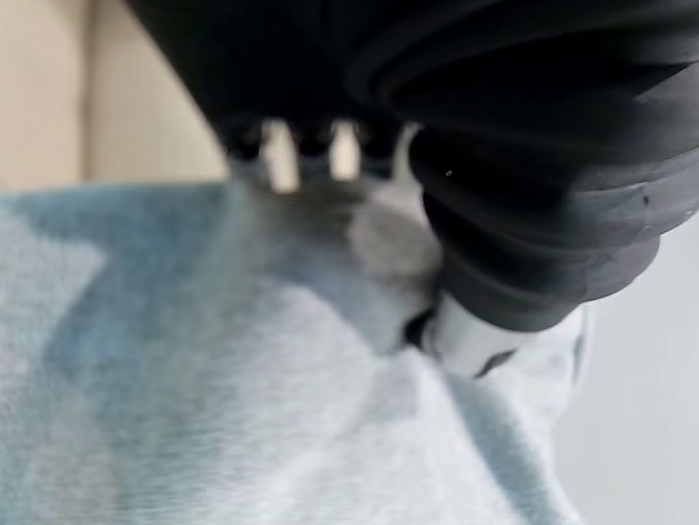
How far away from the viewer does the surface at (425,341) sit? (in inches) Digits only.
3.8

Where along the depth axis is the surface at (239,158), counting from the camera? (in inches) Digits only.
4.0

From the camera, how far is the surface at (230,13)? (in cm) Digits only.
6.9

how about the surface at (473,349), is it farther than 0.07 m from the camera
Yes.

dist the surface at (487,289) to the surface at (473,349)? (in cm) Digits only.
2.6

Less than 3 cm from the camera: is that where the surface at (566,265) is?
No.

